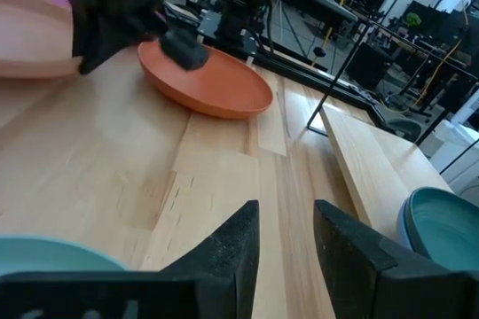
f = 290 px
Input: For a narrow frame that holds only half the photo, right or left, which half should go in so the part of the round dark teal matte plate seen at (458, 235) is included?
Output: Right.
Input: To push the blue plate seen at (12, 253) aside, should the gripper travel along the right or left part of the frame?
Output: Left.
